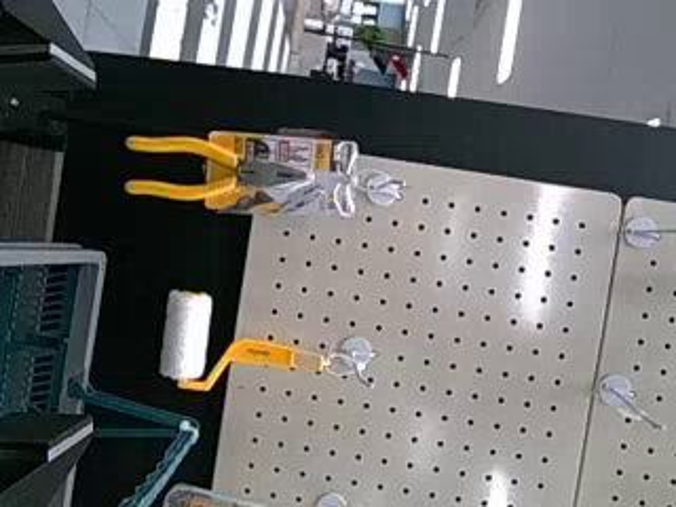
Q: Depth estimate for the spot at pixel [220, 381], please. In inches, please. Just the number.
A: 20.5
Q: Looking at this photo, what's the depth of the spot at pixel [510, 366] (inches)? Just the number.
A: 20.1
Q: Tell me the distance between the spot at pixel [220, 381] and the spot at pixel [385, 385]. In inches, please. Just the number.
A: 7.4
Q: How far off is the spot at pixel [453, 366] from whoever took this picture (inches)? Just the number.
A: 20.0
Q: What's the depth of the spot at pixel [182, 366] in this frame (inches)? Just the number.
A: 16.4
